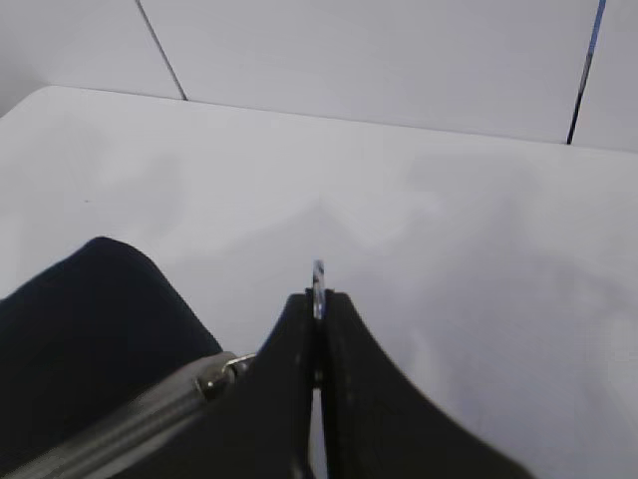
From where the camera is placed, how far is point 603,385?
28.3cm

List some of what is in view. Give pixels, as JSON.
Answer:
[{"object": "slider", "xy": [214, 379]}]

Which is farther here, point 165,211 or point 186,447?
point 165,211

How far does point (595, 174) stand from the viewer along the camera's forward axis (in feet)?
1.255

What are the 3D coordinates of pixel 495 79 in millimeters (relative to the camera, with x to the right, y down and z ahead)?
(134, -109, 378)

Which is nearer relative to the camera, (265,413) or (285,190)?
(265,413)

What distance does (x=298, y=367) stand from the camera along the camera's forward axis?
0.084 meters

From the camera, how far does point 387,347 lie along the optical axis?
1.079ft

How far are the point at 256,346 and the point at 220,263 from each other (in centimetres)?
8.9

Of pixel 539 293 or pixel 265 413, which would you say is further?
pixel 539 293

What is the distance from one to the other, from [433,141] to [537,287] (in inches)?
6.79

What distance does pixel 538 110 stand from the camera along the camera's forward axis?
384mm

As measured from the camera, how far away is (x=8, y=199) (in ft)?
1.751

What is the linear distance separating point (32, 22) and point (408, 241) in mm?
524

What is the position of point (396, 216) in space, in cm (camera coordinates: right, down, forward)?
(6.2, -0.4, 40.3)

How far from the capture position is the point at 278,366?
0.084 m

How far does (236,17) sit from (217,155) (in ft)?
0.449

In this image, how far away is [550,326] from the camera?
313mm
